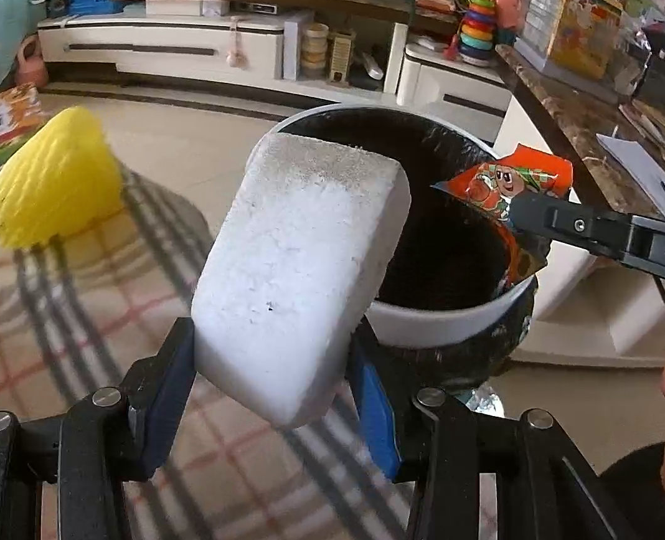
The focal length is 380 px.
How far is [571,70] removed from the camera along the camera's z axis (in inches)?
26.72

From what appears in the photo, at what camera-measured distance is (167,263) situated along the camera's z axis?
180 millimetres

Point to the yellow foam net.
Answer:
(56,186)

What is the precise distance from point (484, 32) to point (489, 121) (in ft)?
1.004

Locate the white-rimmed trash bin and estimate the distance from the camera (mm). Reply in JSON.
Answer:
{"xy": [448, 317], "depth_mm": 180}

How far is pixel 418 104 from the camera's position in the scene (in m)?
1.194

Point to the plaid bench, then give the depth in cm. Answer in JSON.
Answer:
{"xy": [87, 317], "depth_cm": 15.7}

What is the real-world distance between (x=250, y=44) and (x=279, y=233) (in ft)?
4.208

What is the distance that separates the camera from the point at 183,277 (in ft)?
0.572

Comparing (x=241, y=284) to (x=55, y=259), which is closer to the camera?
(x=241, y=284)

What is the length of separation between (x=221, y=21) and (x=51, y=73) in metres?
0.938

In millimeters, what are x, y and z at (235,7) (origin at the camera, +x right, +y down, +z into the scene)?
(-321, -944, 1122)

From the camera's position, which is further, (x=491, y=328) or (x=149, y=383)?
(x=491, y=328)

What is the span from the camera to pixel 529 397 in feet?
2.255

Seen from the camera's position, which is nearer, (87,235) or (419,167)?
(87,235)

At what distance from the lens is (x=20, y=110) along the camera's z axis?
9.58 inches

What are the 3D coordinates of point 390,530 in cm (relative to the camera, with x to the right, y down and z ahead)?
(2.9, 10.8, 13.1)

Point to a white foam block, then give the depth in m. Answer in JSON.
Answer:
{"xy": [299, 267], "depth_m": 0.099}

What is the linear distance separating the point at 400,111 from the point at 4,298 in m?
0.315

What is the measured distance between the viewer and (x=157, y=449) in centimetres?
7.1

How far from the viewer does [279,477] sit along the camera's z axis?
0.142m
